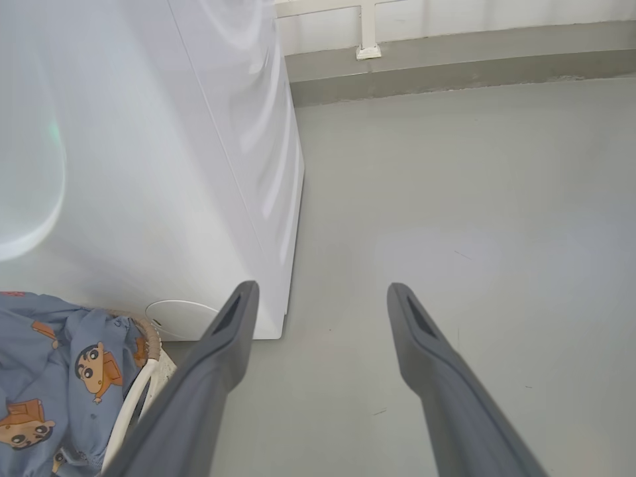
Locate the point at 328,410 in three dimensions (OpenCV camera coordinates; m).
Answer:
(0.013, 0.209, 0.393)

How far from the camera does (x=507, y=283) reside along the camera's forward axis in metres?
0.470

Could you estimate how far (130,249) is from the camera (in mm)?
303

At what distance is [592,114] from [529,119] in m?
0.136

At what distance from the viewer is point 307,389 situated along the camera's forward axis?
1.356 ft

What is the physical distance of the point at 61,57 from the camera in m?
0.176

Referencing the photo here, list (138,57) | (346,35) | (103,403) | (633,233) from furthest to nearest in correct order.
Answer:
(346,35) > (633,233) > (103,403) > (138,57)

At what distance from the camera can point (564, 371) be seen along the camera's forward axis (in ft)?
1.253

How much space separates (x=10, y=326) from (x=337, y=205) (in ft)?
1.640

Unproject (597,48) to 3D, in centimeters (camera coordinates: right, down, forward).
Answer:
(70.3, -47.8, 78.3)

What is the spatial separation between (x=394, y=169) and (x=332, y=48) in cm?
54.5

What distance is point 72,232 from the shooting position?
0.286m

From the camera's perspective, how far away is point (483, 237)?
53.2cm

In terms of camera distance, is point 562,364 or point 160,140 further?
point 562,364

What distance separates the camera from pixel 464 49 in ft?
2.882

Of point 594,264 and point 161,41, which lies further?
point 594,264

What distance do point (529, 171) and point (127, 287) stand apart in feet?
2.281

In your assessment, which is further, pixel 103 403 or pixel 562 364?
pixel 562 364

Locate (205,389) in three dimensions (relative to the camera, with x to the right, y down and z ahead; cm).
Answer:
(-2.2, 2.9, 6.2)

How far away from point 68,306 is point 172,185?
17.7cm

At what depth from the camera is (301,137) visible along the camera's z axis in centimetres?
82.0

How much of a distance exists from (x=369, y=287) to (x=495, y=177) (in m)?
0.344

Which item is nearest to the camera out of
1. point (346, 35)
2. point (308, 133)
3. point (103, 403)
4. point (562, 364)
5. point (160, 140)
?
point (160, 140)
